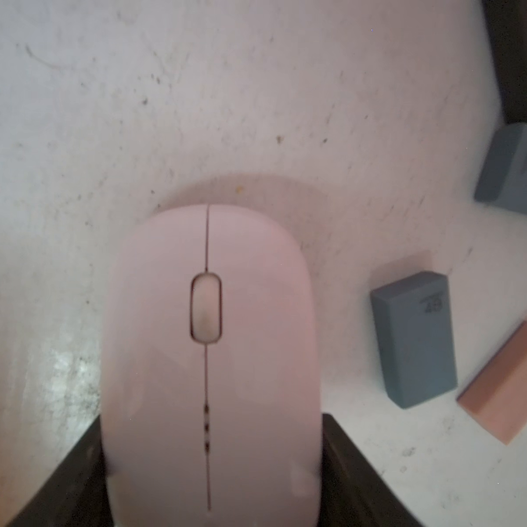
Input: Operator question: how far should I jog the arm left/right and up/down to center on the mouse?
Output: left: 0.9 centimeters and up: 4.1 centimeters
